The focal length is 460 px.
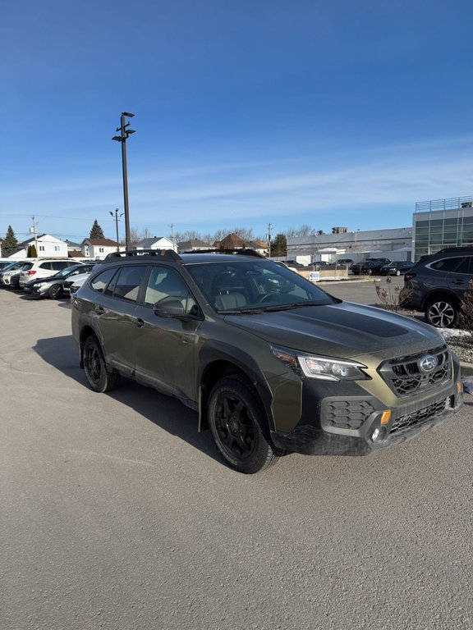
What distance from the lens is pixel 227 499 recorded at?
3260 mm

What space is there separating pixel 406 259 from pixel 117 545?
71124mm

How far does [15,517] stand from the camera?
314 cm

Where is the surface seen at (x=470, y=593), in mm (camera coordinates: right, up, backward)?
(1193, -1419, -2316)

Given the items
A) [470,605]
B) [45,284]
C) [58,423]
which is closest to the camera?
[470,605]

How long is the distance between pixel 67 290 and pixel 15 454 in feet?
57.9

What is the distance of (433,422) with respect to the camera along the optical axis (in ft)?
11.0

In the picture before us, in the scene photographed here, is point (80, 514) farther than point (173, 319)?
No

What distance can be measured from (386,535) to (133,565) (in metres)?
1.54

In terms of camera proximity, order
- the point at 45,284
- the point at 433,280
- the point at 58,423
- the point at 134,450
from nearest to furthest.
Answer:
the point at 134,450 → the point at 58,423 → the point at 433,280 → the point at 45,284

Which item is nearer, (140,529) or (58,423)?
(140,529)

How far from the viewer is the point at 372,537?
2.81 meters

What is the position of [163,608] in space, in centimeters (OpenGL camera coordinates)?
(-37, -148, -229)

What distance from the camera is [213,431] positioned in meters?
3.81

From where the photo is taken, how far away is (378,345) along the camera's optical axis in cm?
318

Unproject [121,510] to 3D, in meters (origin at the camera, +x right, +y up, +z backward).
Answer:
(-0.81, -1.37, -3.19)

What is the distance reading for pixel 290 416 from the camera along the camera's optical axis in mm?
3078

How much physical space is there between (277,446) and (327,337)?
846mm

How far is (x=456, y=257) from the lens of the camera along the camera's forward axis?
9500 millimetres

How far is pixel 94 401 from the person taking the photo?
5641 millimetres

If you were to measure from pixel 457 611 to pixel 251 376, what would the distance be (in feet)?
5.76

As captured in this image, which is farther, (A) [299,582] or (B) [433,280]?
(B) [433,280]

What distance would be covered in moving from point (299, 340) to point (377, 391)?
0.62 m
